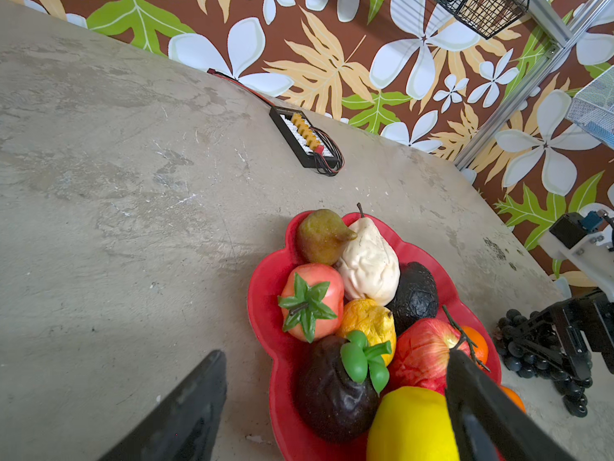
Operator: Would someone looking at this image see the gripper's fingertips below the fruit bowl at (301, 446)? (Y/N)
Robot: N.
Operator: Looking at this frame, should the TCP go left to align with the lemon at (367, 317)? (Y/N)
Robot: N
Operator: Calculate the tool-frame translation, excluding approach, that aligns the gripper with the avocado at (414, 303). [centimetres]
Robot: You'd move 8.0cm to the right and 11.6cm down.
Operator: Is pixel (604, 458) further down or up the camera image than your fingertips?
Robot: Pixel (604, 458) is further down in the camera image.
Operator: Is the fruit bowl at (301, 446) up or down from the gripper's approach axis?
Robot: Go down.
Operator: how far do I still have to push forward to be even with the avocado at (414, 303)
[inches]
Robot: 5.9in more.
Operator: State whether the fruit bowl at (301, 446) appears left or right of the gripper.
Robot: Left for the fruit bowl at (301, 446).
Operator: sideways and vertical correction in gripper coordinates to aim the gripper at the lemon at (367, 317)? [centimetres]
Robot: Move 2.7cm to the right and 9.0cm down.
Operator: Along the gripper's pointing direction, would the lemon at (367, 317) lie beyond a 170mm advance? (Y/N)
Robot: N
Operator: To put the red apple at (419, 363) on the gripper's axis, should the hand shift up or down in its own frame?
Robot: It's down in the gripper's frame.
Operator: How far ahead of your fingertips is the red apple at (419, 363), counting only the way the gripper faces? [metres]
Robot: The red apple at (419, 363) is 0.086m ahead.
